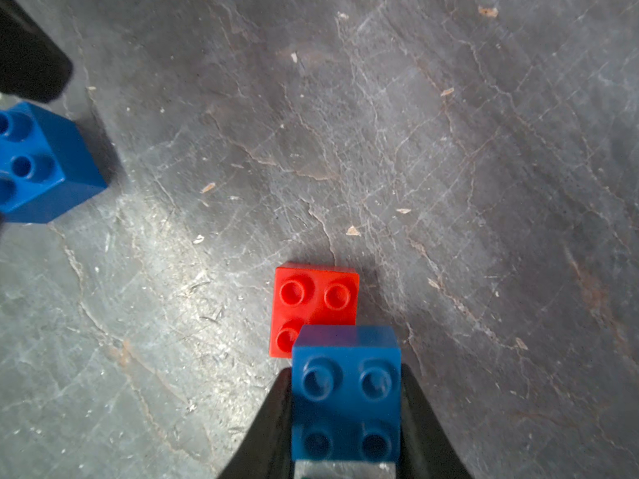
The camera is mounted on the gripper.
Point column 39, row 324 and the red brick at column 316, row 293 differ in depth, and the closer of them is the red brick at column 316, row 293.
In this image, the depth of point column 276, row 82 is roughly 4.9 inches.
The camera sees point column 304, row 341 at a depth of 3.4 inches.
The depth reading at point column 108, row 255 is 5.1 inches.
